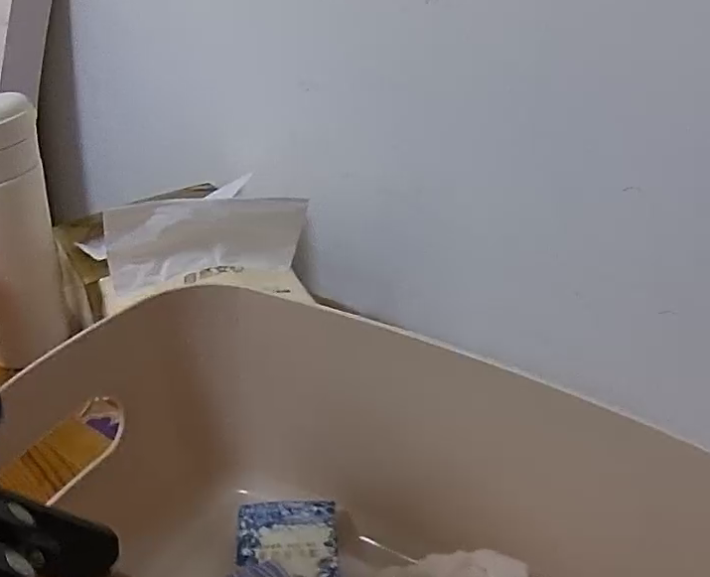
point [625, 353] distance from viewpoint: 0.413 meters
extra camera distance point [300, 121] compared to point [518, 495]: 0.214 meters
camera depth of point [450, 113]: 0.431 meters
